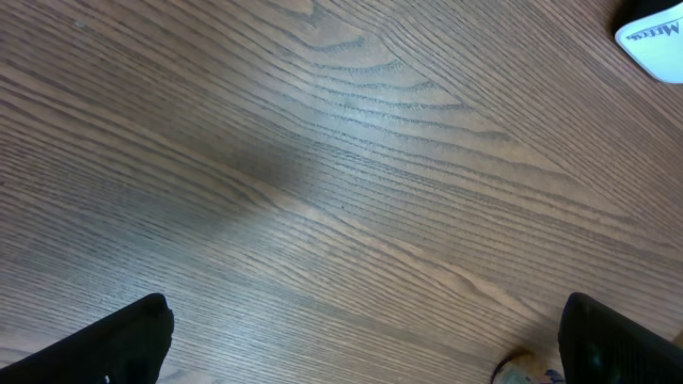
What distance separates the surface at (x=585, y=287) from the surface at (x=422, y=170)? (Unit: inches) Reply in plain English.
As the crow flies, the surface at (x=585, y=287) to the surface at (x=422, y=170) is 9 in.
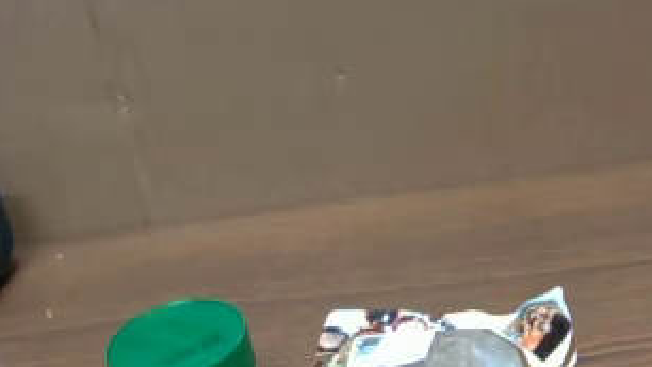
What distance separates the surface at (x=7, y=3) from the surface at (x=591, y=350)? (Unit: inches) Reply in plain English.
As the crow flies, the surface at (x=7, y=3) to the surface at (x=591, y=350) is 20 in.
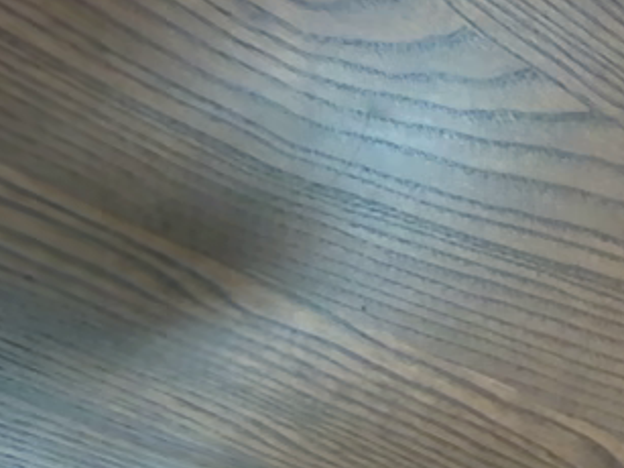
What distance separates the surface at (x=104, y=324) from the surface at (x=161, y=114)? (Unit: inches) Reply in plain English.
As the crow flies, the surface at (x=104, y=324) to the surface at (x=161, y=114) is 3 in.
